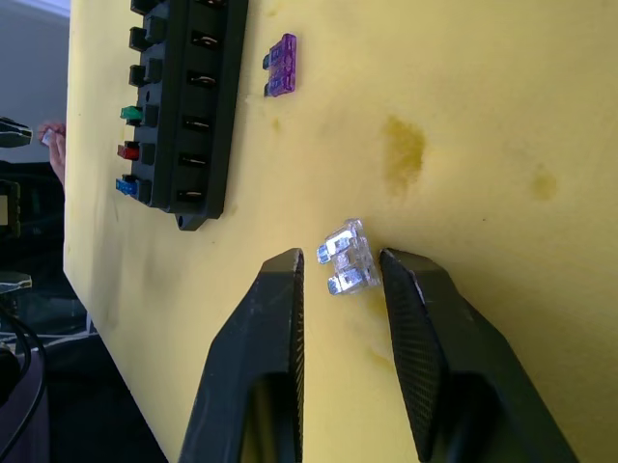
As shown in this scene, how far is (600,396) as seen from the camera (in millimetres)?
65

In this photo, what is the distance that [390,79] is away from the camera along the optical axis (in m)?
0.097

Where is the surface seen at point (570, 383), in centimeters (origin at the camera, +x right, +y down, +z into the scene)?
(4.7, 2.7, 6.8)

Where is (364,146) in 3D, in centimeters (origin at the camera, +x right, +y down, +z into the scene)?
(1.5, -2.3, 10.4)

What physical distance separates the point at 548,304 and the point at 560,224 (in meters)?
0.015

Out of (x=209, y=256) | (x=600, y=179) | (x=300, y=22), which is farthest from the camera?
(x=209, y=256)

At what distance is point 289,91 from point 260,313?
85mm

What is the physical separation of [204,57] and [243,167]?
0.045 metres

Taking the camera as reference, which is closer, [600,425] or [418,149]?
[600,425]

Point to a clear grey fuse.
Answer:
(348,261)

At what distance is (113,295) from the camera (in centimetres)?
30.8

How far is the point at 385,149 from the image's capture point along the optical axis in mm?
99

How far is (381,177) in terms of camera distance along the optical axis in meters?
0.100

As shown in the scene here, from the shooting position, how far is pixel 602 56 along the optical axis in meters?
0.063

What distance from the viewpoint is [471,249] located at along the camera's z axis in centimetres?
8.1

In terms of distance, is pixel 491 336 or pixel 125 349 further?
pixel 125 349

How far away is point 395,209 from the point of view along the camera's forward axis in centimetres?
9.7
